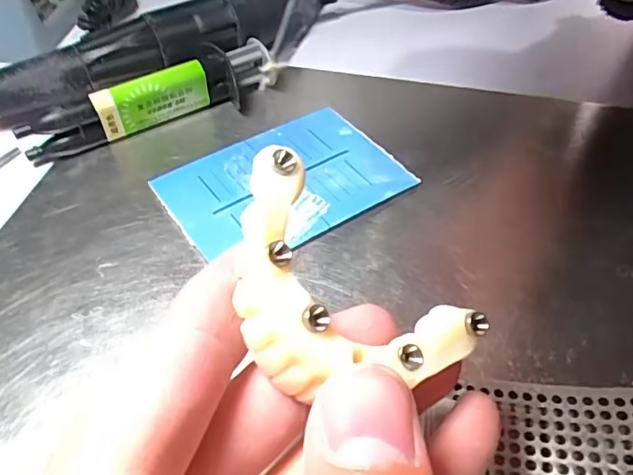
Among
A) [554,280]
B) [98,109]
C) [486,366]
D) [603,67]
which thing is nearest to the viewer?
[486,366]

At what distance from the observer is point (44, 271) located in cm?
17.1

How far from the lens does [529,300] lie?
0.542ft

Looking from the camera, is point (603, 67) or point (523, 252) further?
point (603, 67)

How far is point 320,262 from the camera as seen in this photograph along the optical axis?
0.572ft

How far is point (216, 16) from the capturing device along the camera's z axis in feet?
0.769

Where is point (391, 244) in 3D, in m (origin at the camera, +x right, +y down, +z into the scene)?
(0.026, 0.003, 0.180)

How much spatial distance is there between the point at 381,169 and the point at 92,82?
0.413 feet

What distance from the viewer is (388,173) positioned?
0.201 metres

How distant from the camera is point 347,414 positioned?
8.4 cm

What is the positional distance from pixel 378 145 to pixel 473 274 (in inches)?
2.69

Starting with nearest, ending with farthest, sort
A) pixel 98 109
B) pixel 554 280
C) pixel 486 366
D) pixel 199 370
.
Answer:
pixel 199 370, pixel 486 366, pixel 554 280, pixel 98 109

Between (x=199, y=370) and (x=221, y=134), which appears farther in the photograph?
(x=221, y=134)

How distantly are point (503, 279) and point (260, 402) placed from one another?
0.103 metres

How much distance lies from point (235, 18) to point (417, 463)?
211 millimetres

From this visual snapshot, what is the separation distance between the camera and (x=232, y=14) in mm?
236

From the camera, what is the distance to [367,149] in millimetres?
211

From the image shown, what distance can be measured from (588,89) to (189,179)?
228 mm

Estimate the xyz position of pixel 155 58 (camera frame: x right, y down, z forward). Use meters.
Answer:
(-0.069, -0.077, 0.226)

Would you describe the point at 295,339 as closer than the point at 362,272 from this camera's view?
Yes

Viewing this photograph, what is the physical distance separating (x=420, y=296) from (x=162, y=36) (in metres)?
0.155

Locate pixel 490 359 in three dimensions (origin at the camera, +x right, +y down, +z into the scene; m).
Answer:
(0.050, 0.035, 0.152)

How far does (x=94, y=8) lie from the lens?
25.8 centimetres
